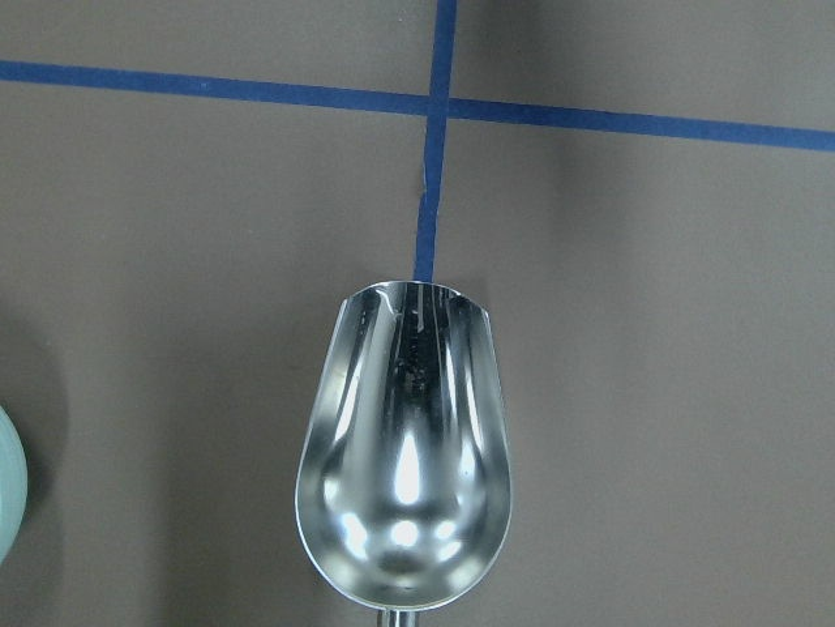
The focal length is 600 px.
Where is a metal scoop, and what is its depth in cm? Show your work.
Location: (405, 482)
Edge pixels: (308, 432), (510, 477)
Span in pixels = √((510 − 308)² + (477 − 432)²) = 207 px
Actual span ≈ 9.7 cm
Depth = focal length × actual span / span in pixels = 600 × 9.7 / 207 = 28.1 cm
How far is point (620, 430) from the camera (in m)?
0.31
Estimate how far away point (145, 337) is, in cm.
30.5
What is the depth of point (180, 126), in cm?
30.3
